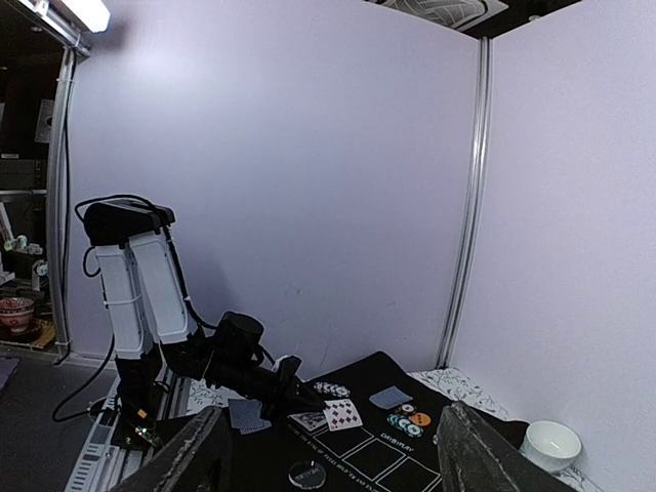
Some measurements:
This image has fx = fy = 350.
| farther of the spot at (163,191) and the spot at (479,210) | The spot at (479,210) |
| the spot at (53,128) depth value | 57.0 cm |
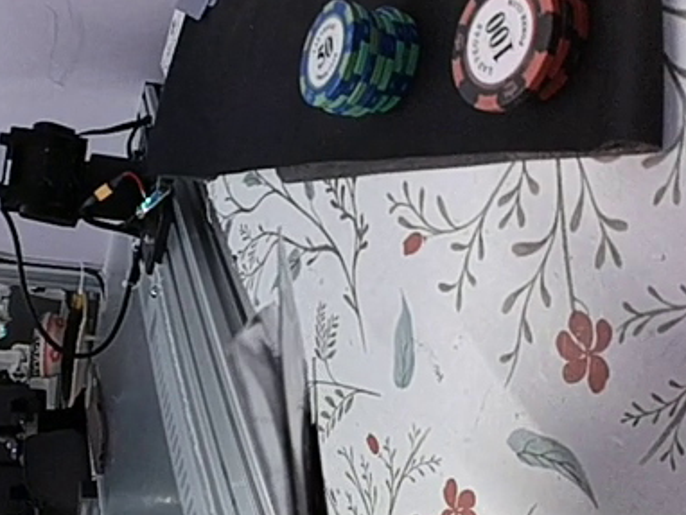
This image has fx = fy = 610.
| farther of the spot at (624,24) and the spot at (297,43) | The spot at (297,43) |
| the spot at (110,478) depth value | 67.6 cm |
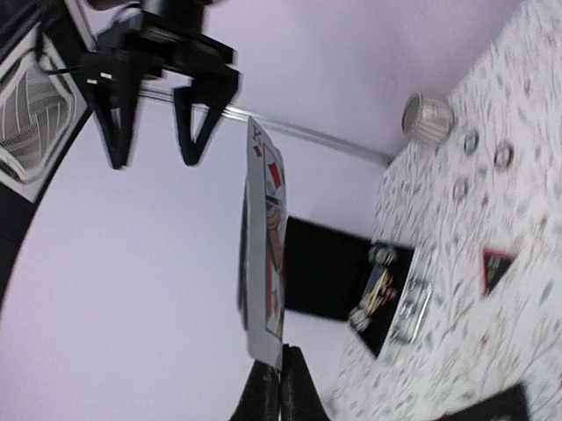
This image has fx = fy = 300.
| farther of the spot at (309,143) and the spot at (534,122) | The spot at (309,143) |
| the spot at (157,38) depth value | 16.3 cm |
